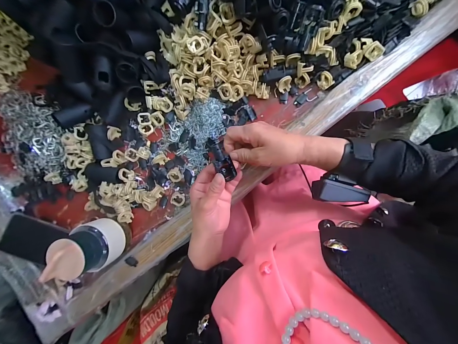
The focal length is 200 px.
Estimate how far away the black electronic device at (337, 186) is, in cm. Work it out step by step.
Endpoints: (311, 187), (371, 191)
Actual span ~ 8.2 cm
Span in the image = sqrt((371 - 311)**2 + (191 - 187)**2) = 60 px
Depth = focal length * actual span / span in the image = 200 * 8.2 / 60 = 27.3 cm
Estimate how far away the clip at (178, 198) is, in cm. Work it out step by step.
Endpoints: (177, 191), (177, 206)
Actual span ~ 2.9 cm
Span in the image = 206 - 191 = 15 px
Depth = focal length * actual span / span in the image = 200 * 2.9 / 15 = 38.7 cm
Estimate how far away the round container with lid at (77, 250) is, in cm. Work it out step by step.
Endpoints: (39, 277), (125, 245)
Actual span ~ 14.7 cm
Span in the image = sqrt((125 - 39)**2 + (277 - 245)**2) = 92 px
Depth = focal length * actual span / span in the image = 200 * 14.7 / 92 = 32.0 cm
